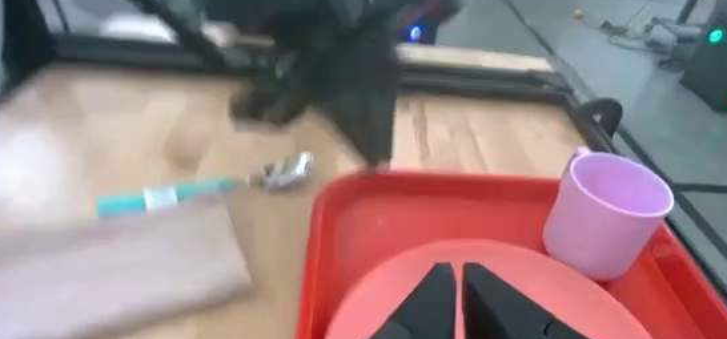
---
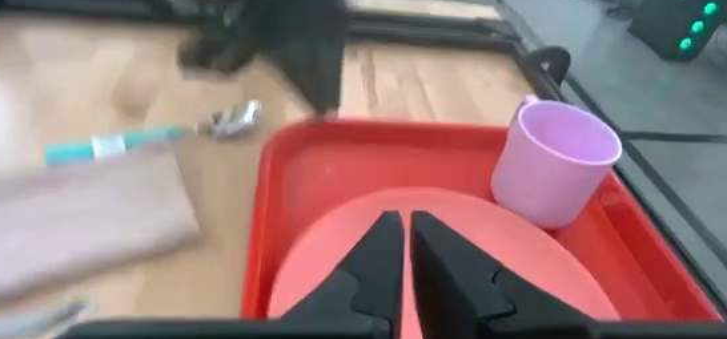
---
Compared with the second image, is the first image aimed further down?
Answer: no
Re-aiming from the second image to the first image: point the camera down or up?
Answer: up
